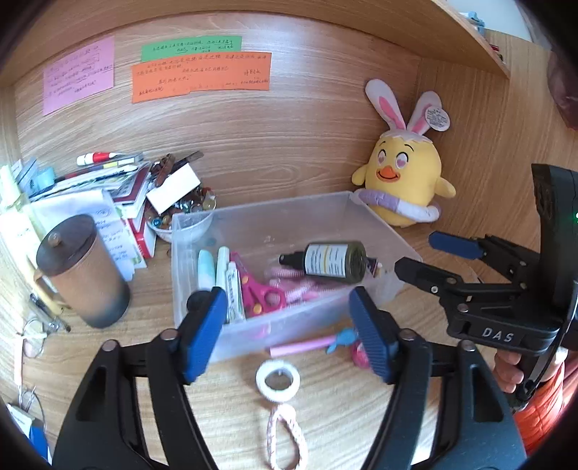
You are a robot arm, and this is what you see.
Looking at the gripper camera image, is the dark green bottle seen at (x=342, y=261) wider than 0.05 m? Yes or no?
no

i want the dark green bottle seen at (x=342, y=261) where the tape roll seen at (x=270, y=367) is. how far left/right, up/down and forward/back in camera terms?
0.063 m to the left, 0.095 m down, 0.015 m back

